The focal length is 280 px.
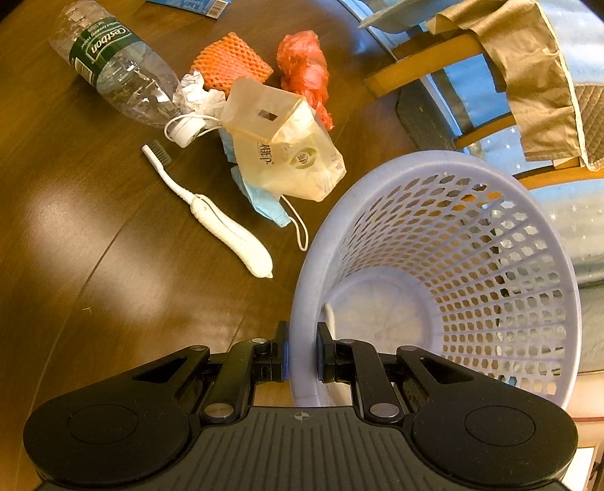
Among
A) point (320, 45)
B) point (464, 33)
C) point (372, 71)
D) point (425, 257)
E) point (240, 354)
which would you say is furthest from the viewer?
point (372, 71)

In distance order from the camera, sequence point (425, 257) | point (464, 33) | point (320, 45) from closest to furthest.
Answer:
point (425, 257) → point (464, 33) → point (320, 45)

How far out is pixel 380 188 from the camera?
15.4cm

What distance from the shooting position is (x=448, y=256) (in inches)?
9.11

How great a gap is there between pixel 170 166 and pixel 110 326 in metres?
0.160

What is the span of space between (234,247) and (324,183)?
10.8 centimetres

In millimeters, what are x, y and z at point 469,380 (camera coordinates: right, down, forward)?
(47, 33, 62)

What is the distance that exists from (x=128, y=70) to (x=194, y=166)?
0.121 meters

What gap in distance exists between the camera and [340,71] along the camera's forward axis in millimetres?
479

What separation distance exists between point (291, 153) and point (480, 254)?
18.0cm

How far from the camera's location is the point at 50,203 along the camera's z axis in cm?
18.8

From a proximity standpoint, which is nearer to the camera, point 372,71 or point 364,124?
point 364,124

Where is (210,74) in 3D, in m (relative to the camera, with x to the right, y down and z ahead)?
(-0.092, -0.210, 0.282)

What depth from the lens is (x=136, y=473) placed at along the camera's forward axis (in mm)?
34

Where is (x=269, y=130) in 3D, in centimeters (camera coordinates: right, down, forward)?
(-1.5, -9.6, 21.0)

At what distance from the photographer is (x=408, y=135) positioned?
23.82 inches

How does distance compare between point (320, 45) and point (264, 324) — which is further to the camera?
point (320, 45)

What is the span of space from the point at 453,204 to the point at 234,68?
11.46 inches

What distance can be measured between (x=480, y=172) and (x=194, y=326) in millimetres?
264

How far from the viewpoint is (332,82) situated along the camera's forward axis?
0.453 metres

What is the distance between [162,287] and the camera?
0.244m

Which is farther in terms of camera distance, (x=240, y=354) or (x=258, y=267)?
(x=258, y=267)

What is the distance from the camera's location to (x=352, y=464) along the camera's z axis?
4.0 cm
